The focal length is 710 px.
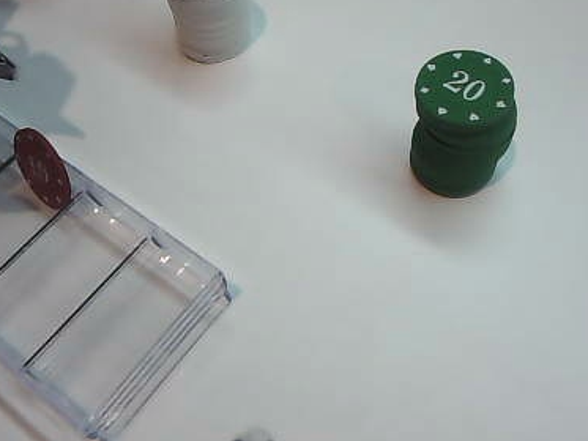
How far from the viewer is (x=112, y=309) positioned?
30.8 centimetres

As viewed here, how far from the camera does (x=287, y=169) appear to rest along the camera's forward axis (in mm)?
333

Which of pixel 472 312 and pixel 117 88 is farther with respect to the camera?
pixel 117 88

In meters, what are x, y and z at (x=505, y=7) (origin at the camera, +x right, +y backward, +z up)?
(0.111, -0.368, 0.113)

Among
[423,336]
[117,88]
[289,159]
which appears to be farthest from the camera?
[117,88]

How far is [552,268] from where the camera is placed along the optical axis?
0.297 meters

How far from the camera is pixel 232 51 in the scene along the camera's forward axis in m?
0.365

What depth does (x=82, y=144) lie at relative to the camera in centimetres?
35.2

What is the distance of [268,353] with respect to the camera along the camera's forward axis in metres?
0.292

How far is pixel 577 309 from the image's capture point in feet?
0.942

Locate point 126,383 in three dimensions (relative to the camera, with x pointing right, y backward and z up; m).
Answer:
(-0.066, -0.292, -0.064)

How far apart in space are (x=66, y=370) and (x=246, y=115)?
14.0cm

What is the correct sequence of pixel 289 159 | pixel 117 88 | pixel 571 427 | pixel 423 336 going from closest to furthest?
pixel 571 427 < pixel 423 336 < pixel 289 159 < pixel 117 88

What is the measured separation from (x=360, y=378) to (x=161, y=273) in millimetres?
96

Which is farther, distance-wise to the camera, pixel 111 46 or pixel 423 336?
pixel 111 46

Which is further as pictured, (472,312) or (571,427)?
(472,312)

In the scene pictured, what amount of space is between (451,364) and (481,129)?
9.2cm

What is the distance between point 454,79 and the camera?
280 millimetres

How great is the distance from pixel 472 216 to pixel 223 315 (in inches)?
4.53

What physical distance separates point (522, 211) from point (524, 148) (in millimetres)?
33

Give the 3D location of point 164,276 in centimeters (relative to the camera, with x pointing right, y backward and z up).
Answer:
(-5.5, -31.2, -2.4)

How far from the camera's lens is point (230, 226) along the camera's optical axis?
32.2cm

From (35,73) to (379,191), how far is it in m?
0.193
